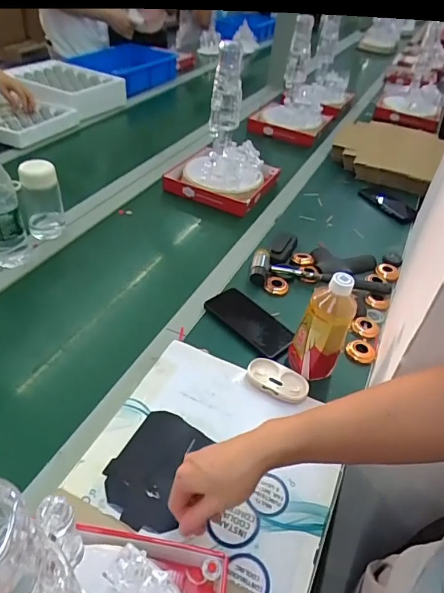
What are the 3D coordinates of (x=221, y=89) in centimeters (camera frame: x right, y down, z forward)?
(-0.1, -47.0, 101.1)

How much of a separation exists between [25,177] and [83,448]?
20.90 inches

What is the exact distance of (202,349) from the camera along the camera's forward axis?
72.1cm

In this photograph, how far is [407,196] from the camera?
120.9cm

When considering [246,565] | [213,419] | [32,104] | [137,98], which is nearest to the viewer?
[246,565]

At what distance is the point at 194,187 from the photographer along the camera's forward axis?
1.080 m

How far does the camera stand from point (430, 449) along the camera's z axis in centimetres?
40.0

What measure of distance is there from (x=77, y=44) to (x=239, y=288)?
5.307 feet

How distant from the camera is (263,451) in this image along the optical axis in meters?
0.424

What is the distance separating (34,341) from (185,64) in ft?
5.088

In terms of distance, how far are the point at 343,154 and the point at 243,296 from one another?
69.1cm

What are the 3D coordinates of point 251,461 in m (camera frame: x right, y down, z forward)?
(0.028, 0.157, 0.423)

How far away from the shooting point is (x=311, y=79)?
5.612 ft

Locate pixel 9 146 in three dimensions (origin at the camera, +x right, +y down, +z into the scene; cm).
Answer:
(-59.0, -41.6, 123.4)

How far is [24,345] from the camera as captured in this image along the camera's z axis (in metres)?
0.870

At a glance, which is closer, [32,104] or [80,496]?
[80,496]

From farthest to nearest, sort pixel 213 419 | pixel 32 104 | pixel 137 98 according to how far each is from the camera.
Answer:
pixel 137 98 > pixel 32 104 > pixel 213 419

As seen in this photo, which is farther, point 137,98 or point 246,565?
point 137,98

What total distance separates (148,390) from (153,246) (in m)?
0.604

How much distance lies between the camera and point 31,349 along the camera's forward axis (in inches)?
34.48

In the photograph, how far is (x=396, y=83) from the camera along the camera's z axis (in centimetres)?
191.7

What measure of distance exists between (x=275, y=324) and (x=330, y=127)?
0.987 metres

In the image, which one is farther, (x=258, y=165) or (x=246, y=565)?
(x=258, y=165)
